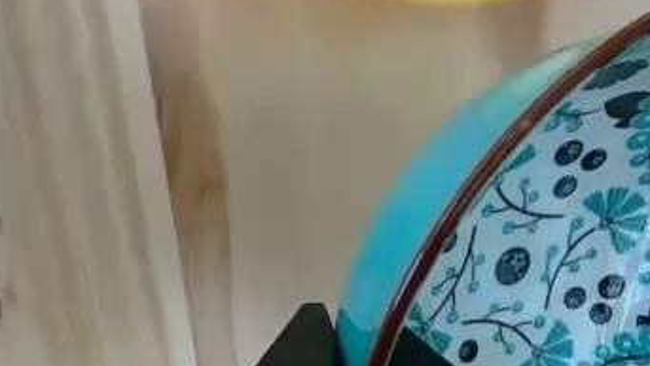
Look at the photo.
> Figure out the depth difference between the spot at pixel (103, 160) and the closer spot at pixel (554, 175)
1: 11 centimetres 2: 2 centimetres 3: 7 centimetres 4: 4 centimetres
4
> Work out how far the spot at pixel (332, 19) is from the camera's viewpoint.
1: 18 centimetres 2: 10 centimetres 3: 32 centimetres
1
> Quick one: depth of the spot at pixel (59, 150)?
1: 45 centimetres 2: 10 centimetres 3: 27 centimetres 4: 16 centimetres
4
> What distance is the spot at pixel (124, 200) from the camera at?
1: 9 centimetres 2: 17 centimetres 3: 60 centimetres 4: 32 centimetres
2
> how far the spot at pixel (336, 234) from the spot at pixel (124, 200)
1: 13 centimetres 2: 6 centimetres
2
> Depth to the spot at pixel (311, 67), please.
1: 18 centimetres 2: 10 centimetres
1
